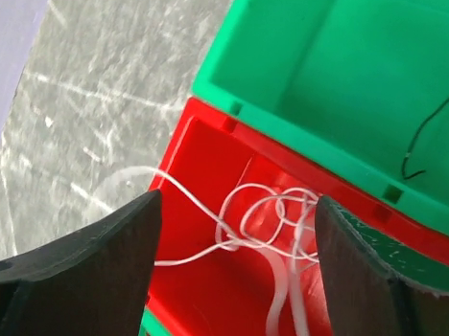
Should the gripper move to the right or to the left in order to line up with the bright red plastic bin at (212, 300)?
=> left
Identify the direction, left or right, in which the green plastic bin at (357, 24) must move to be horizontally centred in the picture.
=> left
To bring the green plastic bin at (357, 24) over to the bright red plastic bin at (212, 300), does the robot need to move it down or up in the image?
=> down
